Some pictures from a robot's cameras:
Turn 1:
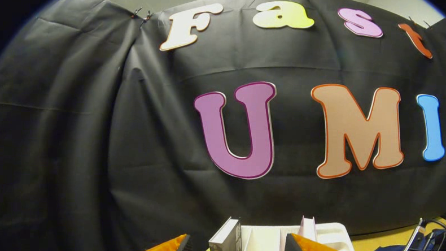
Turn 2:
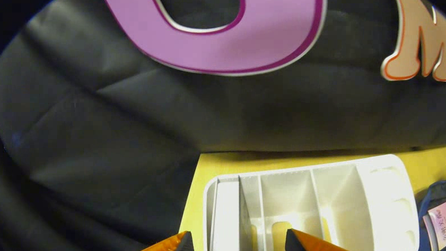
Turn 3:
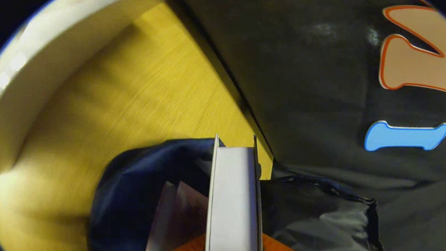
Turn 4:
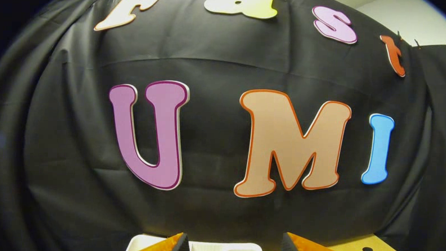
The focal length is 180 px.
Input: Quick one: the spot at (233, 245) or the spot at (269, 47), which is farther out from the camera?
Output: spot at (269, 47)
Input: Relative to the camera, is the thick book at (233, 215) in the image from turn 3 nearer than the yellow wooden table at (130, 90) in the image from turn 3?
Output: Yes.
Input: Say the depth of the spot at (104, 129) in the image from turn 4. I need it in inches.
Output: 17.5
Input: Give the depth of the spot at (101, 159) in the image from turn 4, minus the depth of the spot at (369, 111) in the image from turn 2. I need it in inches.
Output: 6.9
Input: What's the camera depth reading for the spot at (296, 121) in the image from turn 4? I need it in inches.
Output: 18.1
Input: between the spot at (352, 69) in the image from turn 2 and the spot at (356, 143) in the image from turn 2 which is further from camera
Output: spot at (356, 143) in the image from turn 2
